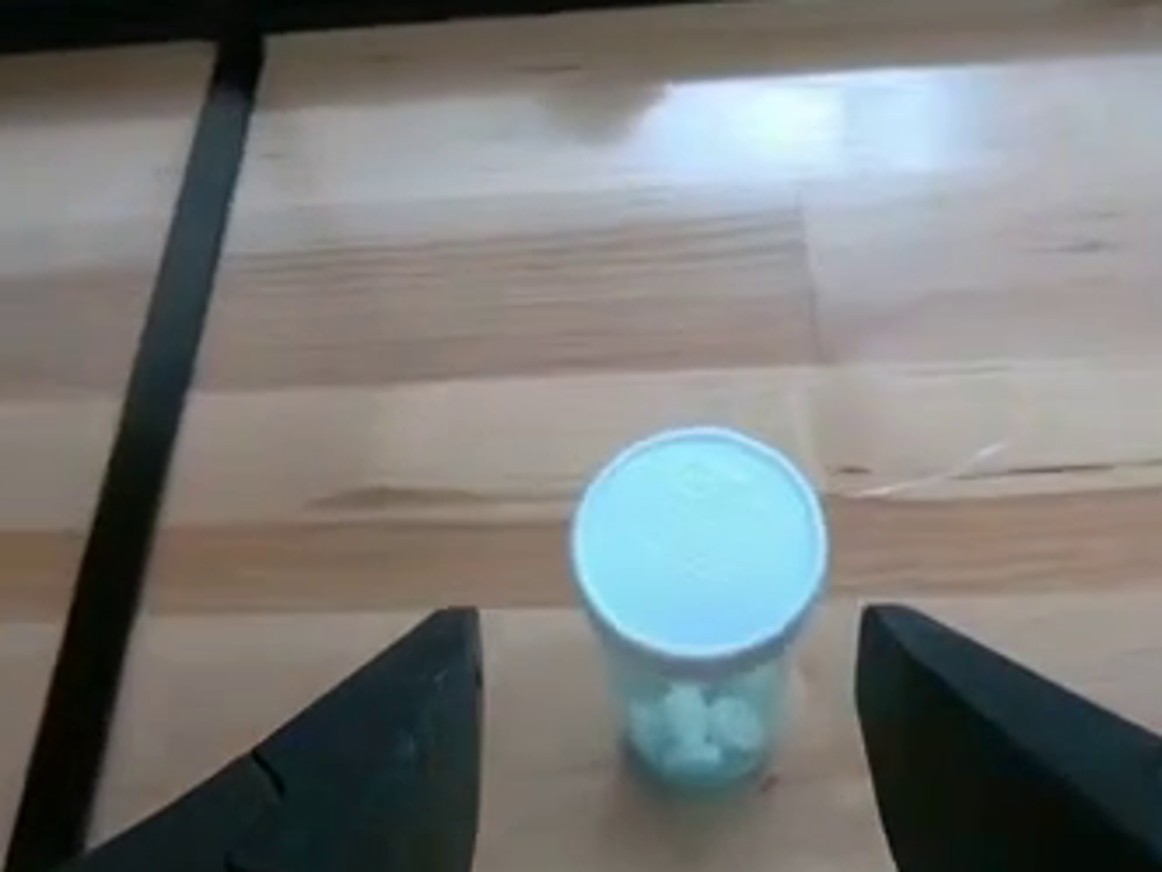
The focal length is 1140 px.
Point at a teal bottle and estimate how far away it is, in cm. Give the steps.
Position in the image: (698, 604)
Edges: (602, 639), (826, 571)
Span in pixels = √((826 − 602)² + (639 − 571)²) = 234 px
Actual span ≈ 2.4 cm
Depth = focal length × actual span / span in pixels = 1140 × 2.4 / 234 = 11.7 cm
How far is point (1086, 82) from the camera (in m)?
0.23
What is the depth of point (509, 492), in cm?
19.4
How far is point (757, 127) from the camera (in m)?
0.23
